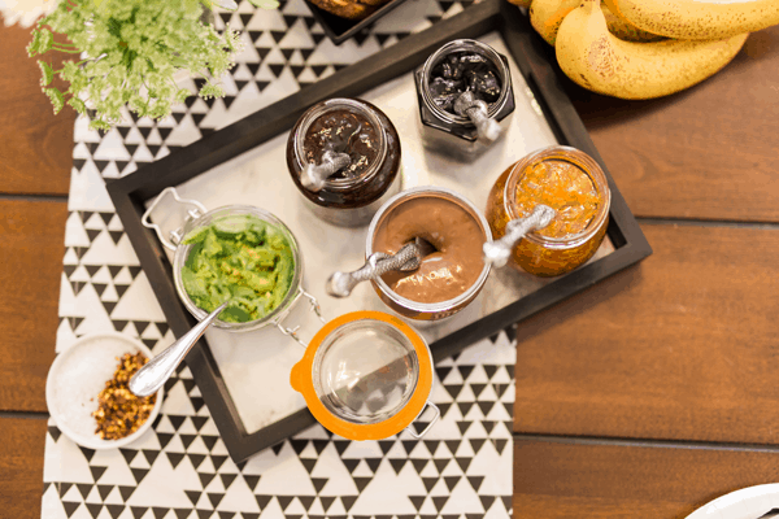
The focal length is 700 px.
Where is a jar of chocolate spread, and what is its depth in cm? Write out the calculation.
Location: (436, 267)
Edge pixels: (427, 186), (435, 319)
Size in pixels = sqrt((435 - 427)^2 + (319 - 186)^2) = 133 px
Real size ≈ 9.1 cm
Distance = focal length * real size / size in pixels = 700 * 9.1 / 133 = 47.9 cm
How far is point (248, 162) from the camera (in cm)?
56.9
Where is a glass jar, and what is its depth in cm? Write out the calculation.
Location: (225, 216)
Edge pixels: (152, 203), (322, 321)
Size in pixels = sqrt((322 - 152)^2 + (321 - 203)^2) = 207 px
Real size ≈ 15.5 cm
Distance = focal length * real size / size in pixels = 700 * 15.5 / 207 = 52.4 cm
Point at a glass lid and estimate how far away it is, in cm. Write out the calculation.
Location: (365, 375)
Edge pixels: (292, 386), (431, 366)
Size in pixels = sqrt((431 - 292)^2 + (386 - 366)^2) = 140 px
Real size ≈ 10.5 cm
Distance = focal length * real size / size in pixels = 700 * 10.5 / 140 = 52.5 cm
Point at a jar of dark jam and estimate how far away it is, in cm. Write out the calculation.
Location: (361, 151)
Edge pixels: (335, 99), (357, 226)
Size in pixels = sqrt((357 - 335)^2 + (226 - 99)^2) = 129 px
Real size ≈ 8.9 cm
Distance = focal length * real size / size in pixels = 700 * 8.9 / 129 = 48.3 cm
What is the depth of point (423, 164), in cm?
56.2
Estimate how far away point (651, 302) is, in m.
0.579
